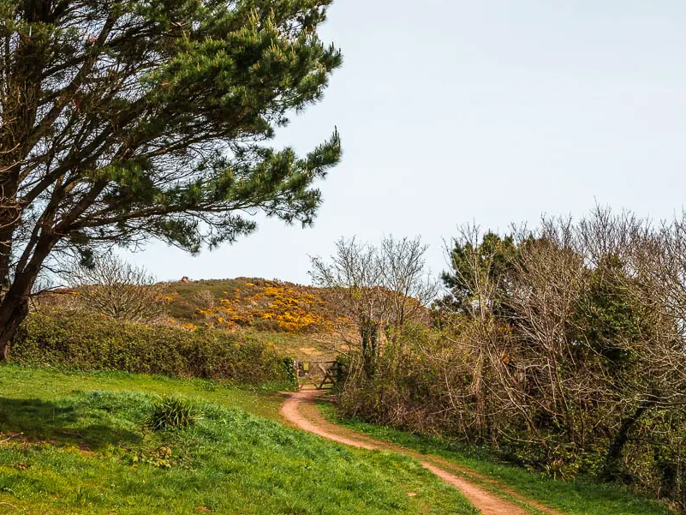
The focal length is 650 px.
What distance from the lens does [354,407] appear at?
2418 cm

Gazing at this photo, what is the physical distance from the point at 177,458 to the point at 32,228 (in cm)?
526

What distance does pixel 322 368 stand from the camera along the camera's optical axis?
122 feet

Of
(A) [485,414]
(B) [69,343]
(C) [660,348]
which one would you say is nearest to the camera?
(C) [660,348]

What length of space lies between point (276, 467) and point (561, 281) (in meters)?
11.7

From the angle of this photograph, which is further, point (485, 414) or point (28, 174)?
point (485, 414)

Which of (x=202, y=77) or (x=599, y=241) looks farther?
(x=599, y=241)

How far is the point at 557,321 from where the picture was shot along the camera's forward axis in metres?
19.5

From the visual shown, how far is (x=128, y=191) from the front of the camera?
1070 cm

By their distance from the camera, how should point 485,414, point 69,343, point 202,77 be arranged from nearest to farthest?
point 202,77 < point 485,414 < point 69,343

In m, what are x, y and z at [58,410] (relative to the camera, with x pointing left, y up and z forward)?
(6.10, -3.27, 13.51)

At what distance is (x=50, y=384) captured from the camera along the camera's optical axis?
19526mm

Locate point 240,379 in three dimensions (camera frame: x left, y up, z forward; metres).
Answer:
(4.84, -5.71, 30.07)

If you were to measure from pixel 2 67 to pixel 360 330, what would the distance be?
18.4 metres

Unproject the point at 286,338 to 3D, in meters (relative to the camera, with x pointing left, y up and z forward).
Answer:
(4.23, -6.04, 47.81)

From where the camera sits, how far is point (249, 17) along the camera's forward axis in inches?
451

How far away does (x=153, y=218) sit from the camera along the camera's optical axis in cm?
1178

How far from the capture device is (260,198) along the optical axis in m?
10.6

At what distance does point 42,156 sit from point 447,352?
15.2m

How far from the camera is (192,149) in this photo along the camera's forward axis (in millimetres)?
12022

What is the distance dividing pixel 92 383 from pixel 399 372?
1087cm

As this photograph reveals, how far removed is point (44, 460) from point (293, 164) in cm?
627

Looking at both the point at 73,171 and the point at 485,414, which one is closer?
the point at 73,171
